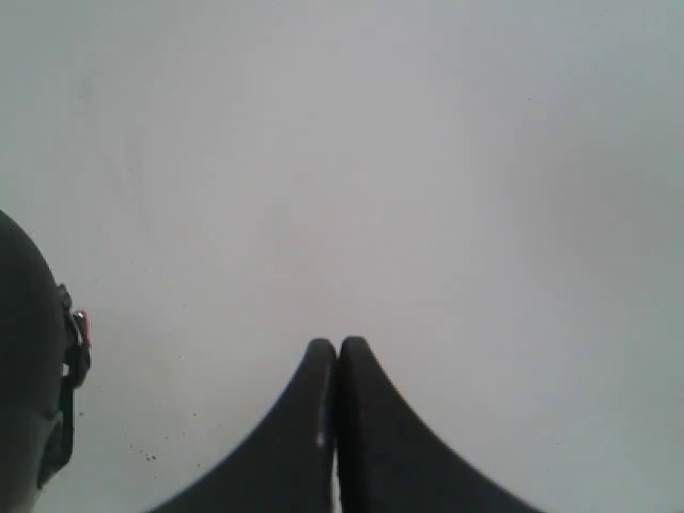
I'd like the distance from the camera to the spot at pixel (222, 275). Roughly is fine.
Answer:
around 0.74 metres
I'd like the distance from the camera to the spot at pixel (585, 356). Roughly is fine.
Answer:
around 0.63 metres
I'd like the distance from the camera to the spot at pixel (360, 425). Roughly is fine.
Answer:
around 0.08 metres
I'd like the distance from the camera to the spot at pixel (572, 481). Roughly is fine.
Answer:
around 0.63 metres
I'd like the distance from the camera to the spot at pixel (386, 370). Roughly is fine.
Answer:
around 0.69 metres
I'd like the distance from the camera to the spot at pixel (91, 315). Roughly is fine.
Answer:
around 0.79 metres
